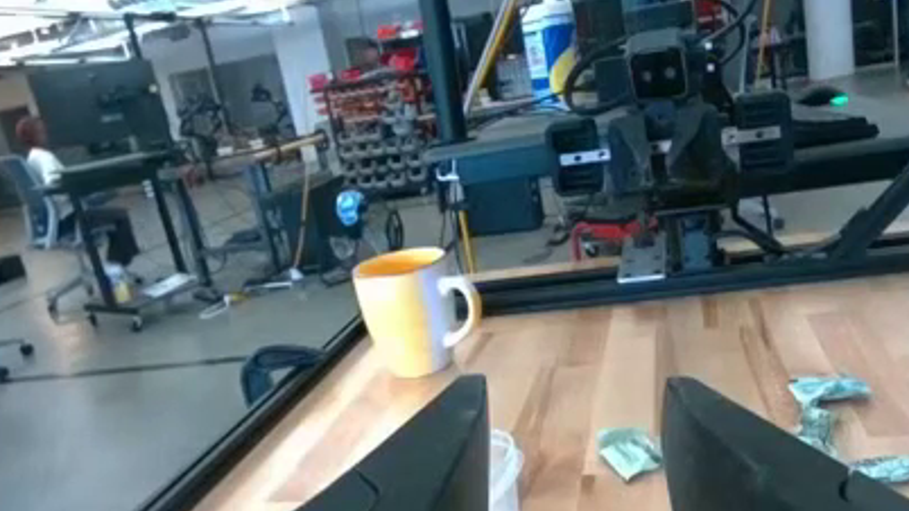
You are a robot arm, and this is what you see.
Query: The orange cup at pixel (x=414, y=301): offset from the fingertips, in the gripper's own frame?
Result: Left: 8.0 centimetres, down: 13.7 centimetres, forward: 39.0 centimetres.
